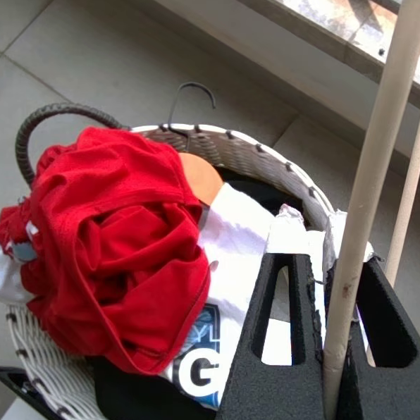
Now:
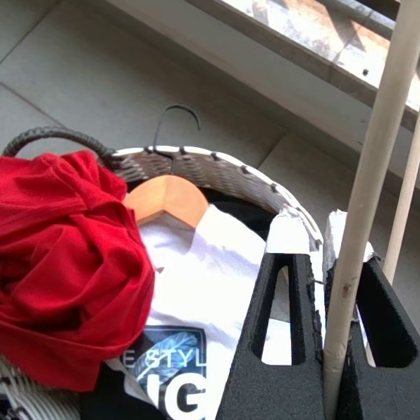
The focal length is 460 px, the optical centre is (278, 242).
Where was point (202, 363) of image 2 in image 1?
[216, 339]
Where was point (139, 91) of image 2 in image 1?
[151, 71]
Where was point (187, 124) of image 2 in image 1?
[202, 102]
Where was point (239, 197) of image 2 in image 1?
[253, 177]
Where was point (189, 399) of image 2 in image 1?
[203, 373]
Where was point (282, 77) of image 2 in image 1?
[297, 57]
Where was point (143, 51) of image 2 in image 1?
[156, 31]
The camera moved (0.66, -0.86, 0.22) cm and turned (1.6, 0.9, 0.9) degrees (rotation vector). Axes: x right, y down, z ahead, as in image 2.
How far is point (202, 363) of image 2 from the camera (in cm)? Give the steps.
Same point in image 1: (216, 339)
Lens distortion: small
Without the rotation = (216, 339) rotated by (-1.6, -0.9, -0.9) degrees = (210, 354)
Parallax in y = 354 - 363 = -9 px, too small to triangulate
Depth by eye ≈ 44.6 cm
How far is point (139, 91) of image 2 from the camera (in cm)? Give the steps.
Same point in image 1: (151, 71)
Lens distortion: small
Without the rotation = (151, 71) rotated by (-1.6, -0.9, -0.9) degrees = (142, 87)
Parallax in y = 87 - 91 = -4 px, too small to triangulate
Depth by eye ≈ 92.8 cm
